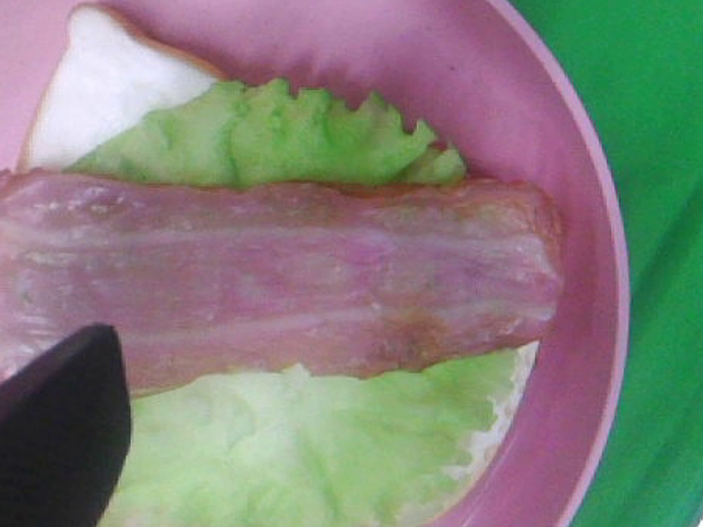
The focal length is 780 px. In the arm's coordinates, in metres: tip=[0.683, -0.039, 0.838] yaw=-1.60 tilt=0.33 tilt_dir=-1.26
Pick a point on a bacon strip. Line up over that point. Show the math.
Bacon strip: at (349, 280)
Spot straight below the gripper: (329, 251)
Offset right in the picture ≈ 0.004 m
Offset up in the picture ≈ -0.007 m
Picture right, in the arm's axes = (cos(yaw), sin(yaw)) = (cos(-1.60), sin(-1.60)) = (-0.029, -1.000)
Picture up, in the arm's axes = (-sin(yaw), cos(yaw)) = (1.000, -0.029)
Move = offset right × picture right + offset up × picture up = 0.004 × (-0.029, -1.000) + (-0.007) × (1.000, -0.029) = (-0.007, -0.004) m
Target = tip + move = (0.683, -0.039) + (-0.007, -0.004) = (0.676, -0.043) m
Distance to move = √((-0.007)² + (-0.004)²) = 0.008 m
Lined up before the move (within 0.02 m)? 0.008 < 0.02, so yes
